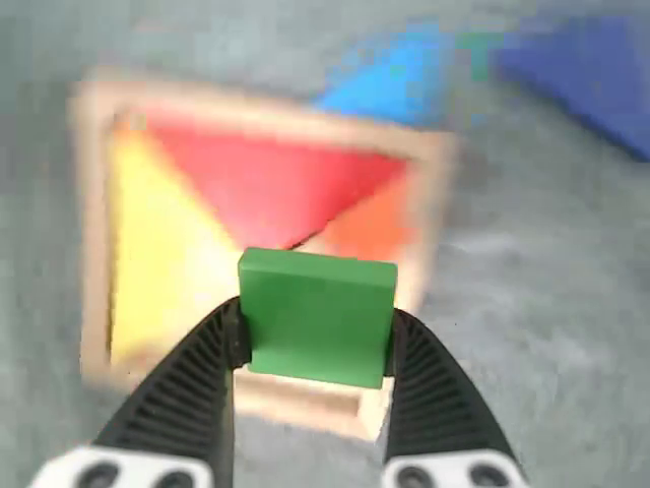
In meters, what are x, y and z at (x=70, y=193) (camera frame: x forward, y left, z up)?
(0.175, 0.101, 0.019)

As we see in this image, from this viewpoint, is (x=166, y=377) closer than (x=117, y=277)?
Yes

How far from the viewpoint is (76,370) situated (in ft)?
0.64

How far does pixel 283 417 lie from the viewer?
0.609 ft

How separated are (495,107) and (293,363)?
10.7cm

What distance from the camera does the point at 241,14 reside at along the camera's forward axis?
155 mm

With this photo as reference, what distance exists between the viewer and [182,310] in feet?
0.58

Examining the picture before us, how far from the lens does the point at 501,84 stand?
0.503 ft

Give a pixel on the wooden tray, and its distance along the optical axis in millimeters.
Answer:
(92, 255), 170 millimeters

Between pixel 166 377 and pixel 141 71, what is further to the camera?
pixel 141 71

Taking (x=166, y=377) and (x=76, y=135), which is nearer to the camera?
(x=166, y=377)

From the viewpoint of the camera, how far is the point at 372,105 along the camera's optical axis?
15.7 cm

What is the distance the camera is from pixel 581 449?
0.19m

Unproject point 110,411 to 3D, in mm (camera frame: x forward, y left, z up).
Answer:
(199, 98, -72)

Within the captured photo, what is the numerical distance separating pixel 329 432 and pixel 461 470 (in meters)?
0.13

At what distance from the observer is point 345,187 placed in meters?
0.16

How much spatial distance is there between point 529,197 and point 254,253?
0.10m
